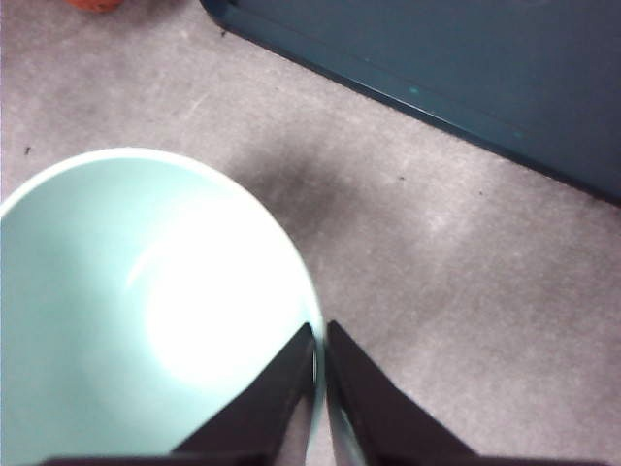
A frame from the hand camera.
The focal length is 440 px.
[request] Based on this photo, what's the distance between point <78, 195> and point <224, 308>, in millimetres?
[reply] I get 65 mm.
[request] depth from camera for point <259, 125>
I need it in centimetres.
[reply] Somewhere near 21.4 cm.
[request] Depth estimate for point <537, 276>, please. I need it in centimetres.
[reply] I'd say 18.3 cm.
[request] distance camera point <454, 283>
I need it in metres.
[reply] Approximately 0.188 m.
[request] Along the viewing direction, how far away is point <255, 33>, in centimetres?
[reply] I'd say 21.5 cm.
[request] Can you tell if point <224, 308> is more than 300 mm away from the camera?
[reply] nope
